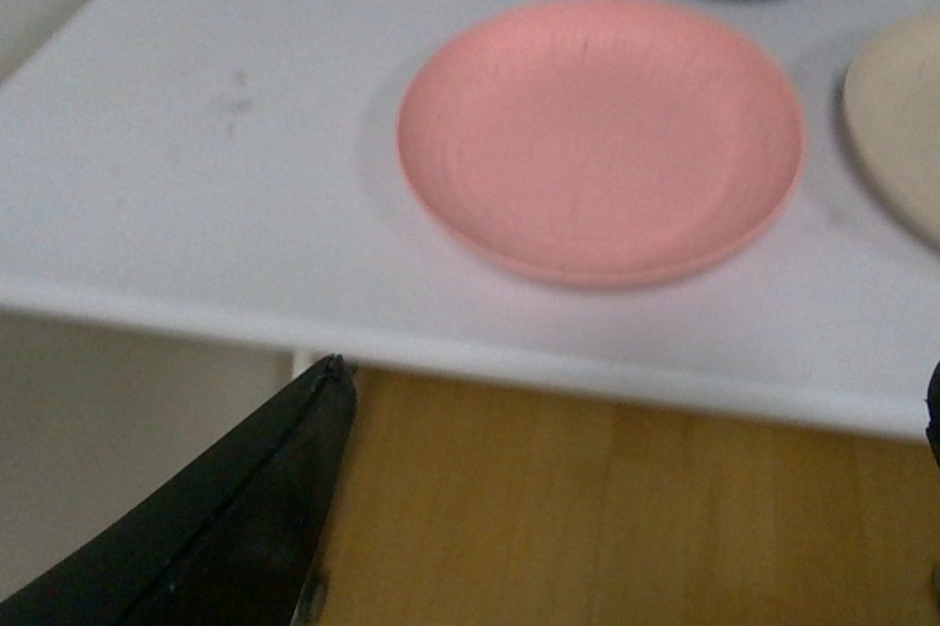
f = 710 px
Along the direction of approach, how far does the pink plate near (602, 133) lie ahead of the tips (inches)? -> 12.4 inches
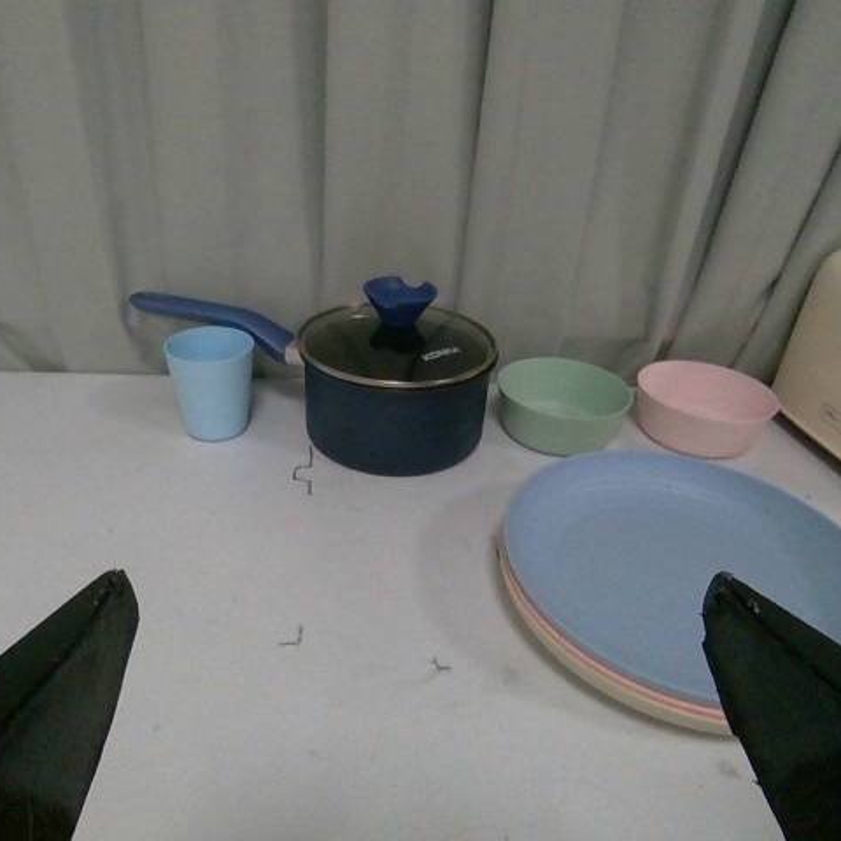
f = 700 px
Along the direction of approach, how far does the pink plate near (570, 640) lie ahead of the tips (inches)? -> 7.9 inches
